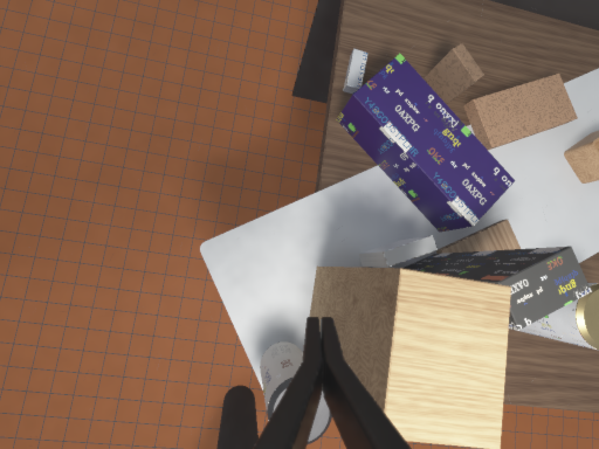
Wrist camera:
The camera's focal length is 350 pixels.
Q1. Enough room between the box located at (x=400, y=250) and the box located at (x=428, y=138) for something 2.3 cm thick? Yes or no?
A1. Yes.

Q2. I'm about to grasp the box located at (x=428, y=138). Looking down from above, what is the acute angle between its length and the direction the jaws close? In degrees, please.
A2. 45°.

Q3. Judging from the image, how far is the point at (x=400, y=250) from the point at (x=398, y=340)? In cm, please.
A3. 17.9 cm.

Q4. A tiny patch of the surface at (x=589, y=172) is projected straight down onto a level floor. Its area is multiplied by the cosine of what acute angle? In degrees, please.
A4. 90°.

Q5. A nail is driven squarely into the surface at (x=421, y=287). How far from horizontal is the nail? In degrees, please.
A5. 90°.

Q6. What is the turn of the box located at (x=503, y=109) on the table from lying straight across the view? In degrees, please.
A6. 20°.

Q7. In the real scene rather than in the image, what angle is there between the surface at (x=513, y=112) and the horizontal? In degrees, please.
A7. 0°.

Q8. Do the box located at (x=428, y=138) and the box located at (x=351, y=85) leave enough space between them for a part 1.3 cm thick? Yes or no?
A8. No.

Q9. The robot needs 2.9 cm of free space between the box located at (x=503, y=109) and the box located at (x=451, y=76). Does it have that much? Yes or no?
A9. No.

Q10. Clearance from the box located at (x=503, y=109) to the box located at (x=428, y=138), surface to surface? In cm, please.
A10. 4.8 cm.

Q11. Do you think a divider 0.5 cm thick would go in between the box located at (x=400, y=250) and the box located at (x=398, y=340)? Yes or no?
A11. Yes.

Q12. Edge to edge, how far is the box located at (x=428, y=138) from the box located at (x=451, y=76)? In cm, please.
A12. 5.3 cm.

